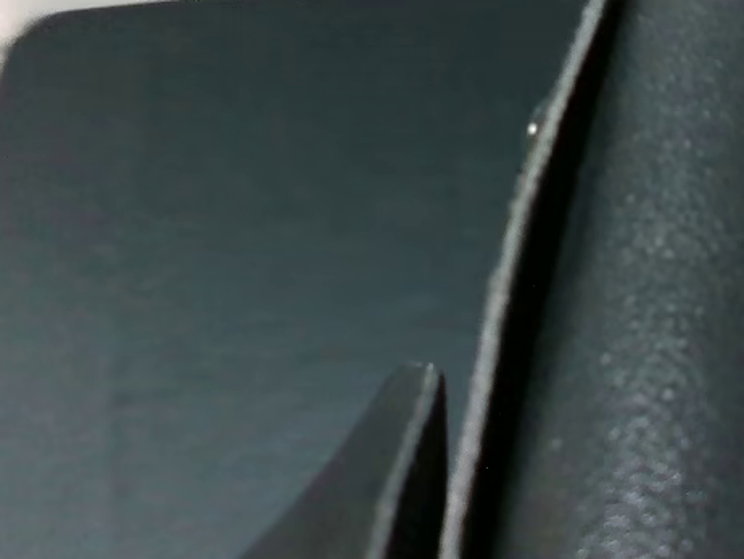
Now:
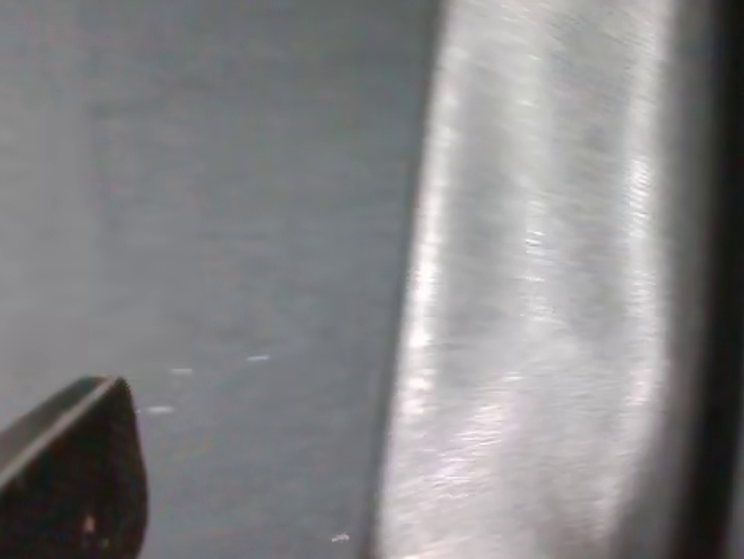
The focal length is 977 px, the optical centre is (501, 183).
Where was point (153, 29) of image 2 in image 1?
[181, 321]
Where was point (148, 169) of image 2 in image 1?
[171, 428]
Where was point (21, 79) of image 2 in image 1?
[74, 362]
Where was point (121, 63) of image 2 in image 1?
[154, 347]
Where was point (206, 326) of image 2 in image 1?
[211, 551]
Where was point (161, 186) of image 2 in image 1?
[180, 440]
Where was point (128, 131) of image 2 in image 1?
[156, 399]
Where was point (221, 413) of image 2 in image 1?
out of view
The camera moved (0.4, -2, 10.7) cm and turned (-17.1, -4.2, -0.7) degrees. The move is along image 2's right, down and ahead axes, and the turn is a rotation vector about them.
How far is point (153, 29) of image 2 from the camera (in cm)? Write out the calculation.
Same point in image 1: (181, 321)
Lens distortion: small
Without the rotation = (181, 321) rotated by (17.1, 4.2, 0.7) degrees = (258, 24)
Parallax in x = 258 - 153 = 105 px
Pixels from centre = 258 - 501 = -243 px
Depth = (focal length * move right - pixels from centre * move ahead) / parallax = (977 * 0.4 - (-243) * 10.7) / 105 = (390.8 - (-2600.1)) / 105 = 2990.9 / 105 = 28.5 cm
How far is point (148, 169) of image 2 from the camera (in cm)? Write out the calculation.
Same point in image 1: (171, 428)
Lens distortion: small
Without the rotation = (171, 428) rotated by (17.1, 4.2, 0.7) degrees = (256, 126)
Parallax in x = 256 - 148 = 108 px
Pixels from centre = 256 - 501 = -245 px
Depth = (focal length * move right - pixels from centre * move ahead) / parallax = (977 * 0.4 - (-245) * 10.7) / 108 = (390.8 - (-2621.5)) / 108 = 3012.3 / 108 = 27.9 cm
